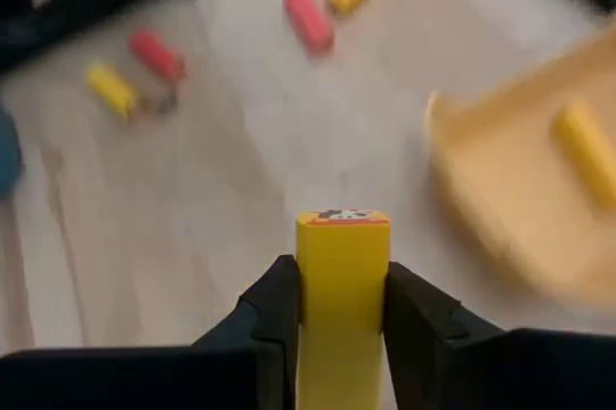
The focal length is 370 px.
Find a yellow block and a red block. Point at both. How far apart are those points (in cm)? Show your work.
Yellow block: at (608, 175), depth ≈ 24.3 cm
Red block: at (164, 62), depth ≈ 36.8 cm
Gap across the image ≈ 36.2 cm
Depth gap = 36.8 - 24.3 = 12.5 cm
Distance = √(gap across the image² + depth gap²) = √(36.2² + 12.5²) = 38.3 cm
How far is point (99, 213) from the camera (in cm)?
33.4
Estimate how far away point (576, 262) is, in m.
0.237
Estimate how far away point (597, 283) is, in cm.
22.3
